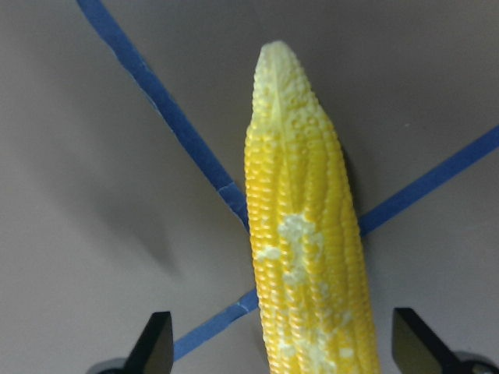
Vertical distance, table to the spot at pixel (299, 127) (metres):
0.038
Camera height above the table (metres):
0.182
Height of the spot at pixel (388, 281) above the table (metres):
0.000
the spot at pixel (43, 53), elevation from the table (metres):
0.000
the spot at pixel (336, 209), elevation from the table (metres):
0.042
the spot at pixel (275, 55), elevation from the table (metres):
0.025
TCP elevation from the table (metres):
0.037
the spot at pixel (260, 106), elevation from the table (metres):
0.029
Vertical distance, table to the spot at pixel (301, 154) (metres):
0.042
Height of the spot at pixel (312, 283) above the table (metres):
0.048
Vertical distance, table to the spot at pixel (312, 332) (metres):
0.049
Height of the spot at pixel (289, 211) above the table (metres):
0.044
